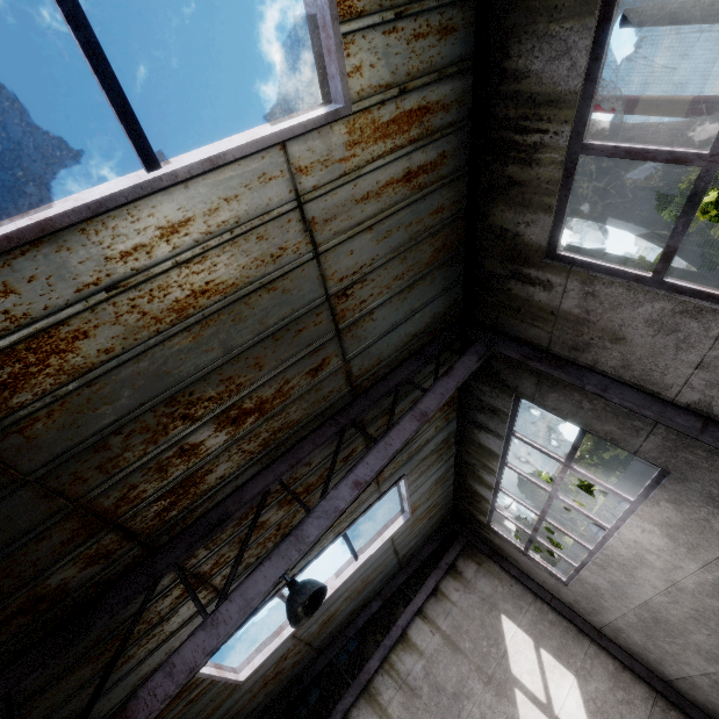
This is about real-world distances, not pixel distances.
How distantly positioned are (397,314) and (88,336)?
312cm

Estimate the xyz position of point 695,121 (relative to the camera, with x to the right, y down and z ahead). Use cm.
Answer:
(6770, -4804, 7427)

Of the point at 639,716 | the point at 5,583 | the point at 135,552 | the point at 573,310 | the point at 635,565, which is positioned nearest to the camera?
the point at 5,583

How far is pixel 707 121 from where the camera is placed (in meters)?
72.3

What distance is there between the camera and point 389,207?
3652 millimetres

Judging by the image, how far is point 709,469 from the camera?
4289 millimetres

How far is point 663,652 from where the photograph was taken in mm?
7391

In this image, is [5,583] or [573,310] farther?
[573,310]

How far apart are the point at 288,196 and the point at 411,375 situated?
288 centimetres

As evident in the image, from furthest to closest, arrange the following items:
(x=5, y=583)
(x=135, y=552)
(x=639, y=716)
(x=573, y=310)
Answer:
1. (x=639, y=716)
2. (x=573, y=310)
3. (x=135, y=552)
4. (x=5, y=583)

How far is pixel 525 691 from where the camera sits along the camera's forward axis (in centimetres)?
845

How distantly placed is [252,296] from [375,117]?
1813 millimetres

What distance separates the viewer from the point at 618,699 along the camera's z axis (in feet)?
26.7

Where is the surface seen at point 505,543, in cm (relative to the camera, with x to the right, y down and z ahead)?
(374, 469, 955)

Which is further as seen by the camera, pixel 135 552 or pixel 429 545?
pixel 429 545

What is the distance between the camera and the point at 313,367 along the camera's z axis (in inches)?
160

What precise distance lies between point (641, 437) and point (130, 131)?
5.96m

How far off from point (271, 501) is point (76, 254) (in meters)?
3.58

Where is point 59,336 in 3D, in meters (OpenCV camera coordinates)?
(-1.93, -0.15, 2.39)

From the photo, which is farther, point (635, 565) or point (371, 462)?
point (635, 565)

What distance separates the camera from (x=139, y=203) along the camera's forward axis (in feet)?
7.60

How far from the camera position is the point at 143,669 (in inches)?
188

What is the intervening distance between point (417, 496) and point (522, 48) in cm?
770
